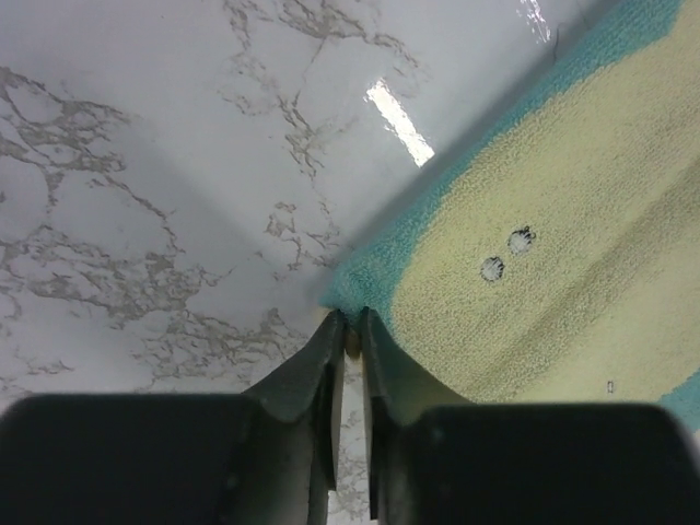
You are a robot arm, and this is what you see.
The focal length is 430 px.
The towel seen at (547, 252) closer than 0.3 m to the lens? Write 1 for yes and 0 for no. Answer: 1
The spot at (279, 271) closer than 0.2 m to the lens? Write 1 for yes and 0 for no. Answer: 1
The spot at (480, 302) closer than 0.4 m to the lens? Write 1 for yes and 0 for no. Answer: 1
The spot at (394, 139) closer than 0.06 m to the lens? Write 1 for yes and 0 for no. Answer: 0
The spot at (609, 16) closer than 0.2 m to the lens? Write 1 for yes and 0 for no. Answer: 1
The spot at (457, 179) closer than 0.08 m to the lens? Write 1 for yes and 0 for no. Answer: 0
